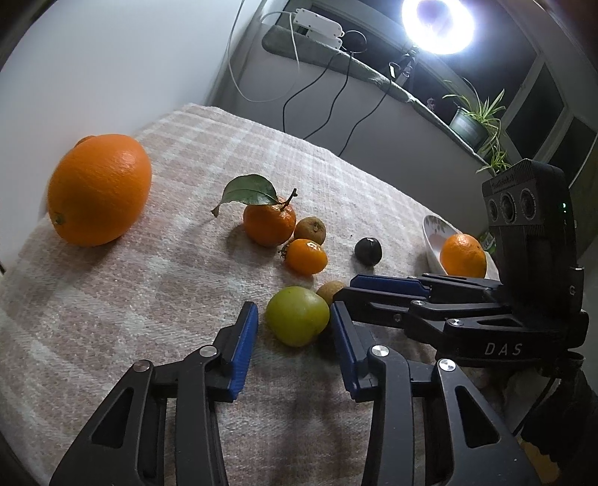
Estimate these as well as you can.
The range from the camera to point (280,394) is ten centimetres.
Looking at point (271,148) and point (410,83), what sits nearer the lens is point (271,148).
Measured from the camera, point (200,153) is twenty-one centimetres away.
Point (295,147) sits thirty-one centimetres from the camera.
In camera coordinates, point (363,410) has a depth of eleven centimetres.
